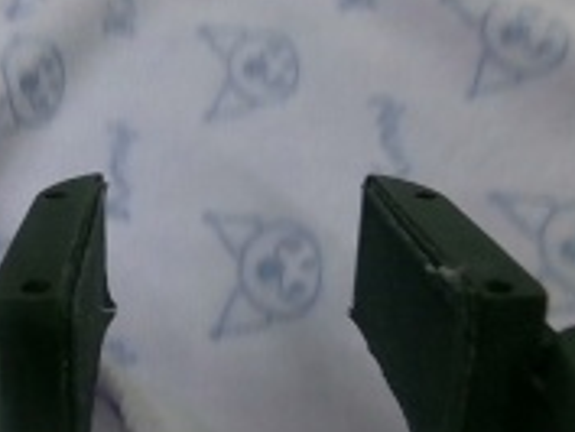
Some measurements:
Check whether point (147, 76) lies at a greater depth than point (384, 310).
yes
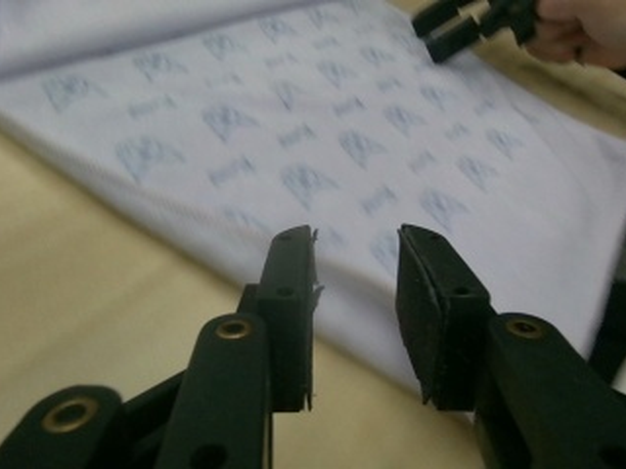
Check whether point (126, 116) lies at a greater depth than point (407, 403).
yes
